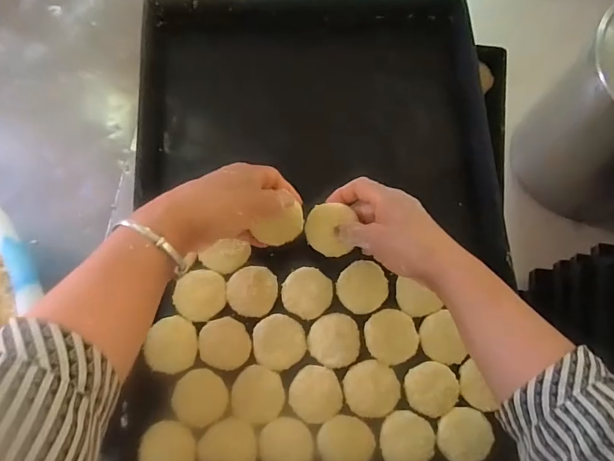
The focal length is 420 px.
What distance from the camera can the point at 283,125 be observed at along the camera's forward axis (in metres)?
0.569

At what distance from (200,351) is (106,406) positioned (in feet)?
0.582

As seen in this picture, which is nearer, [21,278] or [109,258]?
[109,258]

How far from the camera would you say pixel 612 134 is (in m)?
1.137

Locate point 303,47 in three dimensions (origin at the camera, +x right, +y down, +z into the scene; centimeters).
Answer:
(-0.4, -23.7, 56.5)

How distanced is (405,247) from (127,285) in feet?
0.752

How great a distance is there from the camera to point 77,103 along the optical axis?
559 mm

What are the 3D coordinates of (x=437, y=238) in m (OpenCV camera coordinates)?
(0.116, 0.008, 0.373)

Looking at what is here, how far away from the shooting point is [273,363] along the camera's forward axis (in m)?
0.448

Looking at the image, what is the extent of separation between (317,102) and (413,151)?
0.461 feet

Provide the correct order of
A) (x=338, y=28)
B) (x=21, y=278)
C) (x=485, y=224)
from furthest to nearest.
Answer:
1. (x=338, y=28)
2. (x=485, y=224)
3. (x=21, y=278)

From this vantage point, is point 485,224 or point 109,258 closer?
point 109,258

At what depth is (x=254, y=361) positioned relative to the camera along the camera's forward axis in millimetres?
460

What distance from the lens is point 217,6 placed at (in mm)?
568

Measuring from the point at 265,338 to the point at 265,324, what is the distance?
0.015 m

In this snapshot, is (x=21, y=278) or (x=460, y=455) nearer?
(x=21, y=278)

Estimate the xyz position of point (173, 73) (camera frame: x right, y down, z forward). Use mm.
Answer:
(-174, -202, 563)

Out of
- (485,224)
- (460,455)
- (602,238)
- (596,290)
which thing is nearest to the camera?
(460,455)

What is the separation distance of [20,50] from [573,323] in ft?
4.001

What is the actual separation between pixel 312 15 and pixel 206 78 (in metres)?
0.159

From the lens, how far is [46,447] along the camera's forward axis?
0.774 ft

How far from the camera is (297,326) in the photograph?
0.460 metres

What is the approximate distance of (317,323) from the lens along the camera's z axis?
465 millimetres
